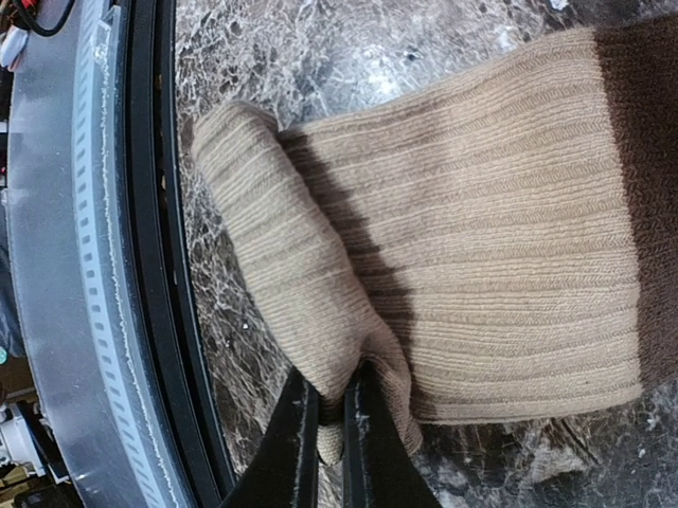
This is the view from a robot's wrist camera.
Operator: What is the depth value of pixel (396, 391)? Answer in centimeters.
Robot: 7.6 cm or so.
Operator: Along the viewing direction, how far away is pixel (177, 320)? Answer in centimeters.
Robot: It's 14.8 cm away.
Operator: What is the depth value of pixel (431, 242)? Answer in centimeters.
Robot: Depth: 7.8 cm.
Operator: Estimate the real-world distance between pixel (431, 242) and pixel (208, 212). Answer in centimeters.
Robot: That's roughly 8.3 cm.
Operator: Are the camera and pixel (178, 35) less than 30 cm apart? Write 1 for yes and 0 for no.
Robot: 1
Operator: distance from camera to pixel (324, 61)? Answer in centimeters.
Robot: The camera is 9.3 cm from pixel (324, 61).
